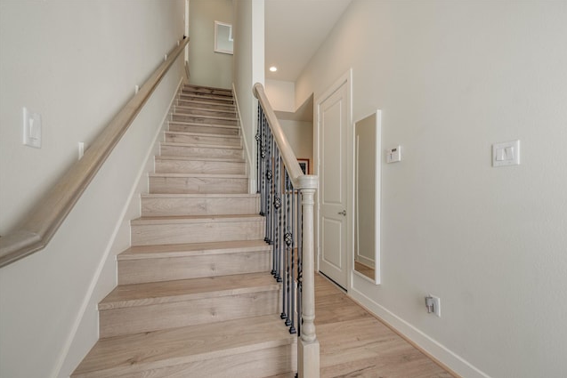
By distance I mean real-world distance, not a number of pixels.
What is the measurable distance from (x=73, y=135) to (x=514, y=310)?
2.18m

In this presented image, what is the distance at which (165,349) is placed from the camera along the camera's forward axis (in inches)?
43.2

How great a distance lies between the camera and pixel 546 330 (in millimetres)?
1121

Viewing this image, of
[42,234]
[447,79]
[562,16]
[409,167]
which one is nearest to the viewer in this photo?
[42,234]

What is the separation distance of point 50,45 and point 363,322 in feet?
8.28

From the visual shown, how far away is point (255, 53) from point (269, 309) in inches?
82.3

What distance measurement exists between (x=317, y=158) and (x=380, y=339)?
2.26 m

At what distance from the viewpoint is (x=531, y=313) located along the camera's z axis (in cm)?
117

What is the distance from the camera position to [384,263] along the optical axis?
213 centimetres

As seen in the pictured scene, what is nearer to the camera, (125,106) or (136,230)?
(125,106)

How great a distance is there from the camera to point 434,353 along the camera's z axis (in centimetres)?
164

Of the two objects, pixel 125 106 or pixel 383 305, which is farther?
pixel 383 305

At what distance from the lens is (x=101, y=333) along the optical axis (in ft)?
3.86

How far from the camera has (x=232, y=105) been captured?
12.9ft

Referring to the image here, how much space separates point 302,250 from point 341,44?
2693 millimetres

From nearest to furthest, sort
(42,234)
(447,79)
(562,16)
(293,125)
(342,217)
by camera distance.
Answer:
1. (42,234)
2. (562,16)
3. (447,79)
4. (342,217)
5. (293,125)

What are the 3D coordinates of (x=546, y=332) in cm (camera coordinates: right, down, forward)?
(120, 65, 112)

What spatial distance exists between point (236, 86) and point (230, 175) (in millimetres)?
2087

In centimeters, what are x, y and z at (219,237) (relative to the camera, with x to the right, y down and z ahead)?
(-46, 35, 176)

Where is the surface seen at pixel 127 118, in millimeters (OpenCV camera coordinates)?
(-763, -345, 1200)

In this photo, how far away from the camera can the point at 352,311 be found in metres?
2.27

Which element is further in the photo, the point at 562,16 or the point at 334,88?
the point at 334,88

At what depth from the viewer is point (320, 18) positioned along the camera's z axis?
9.49ft
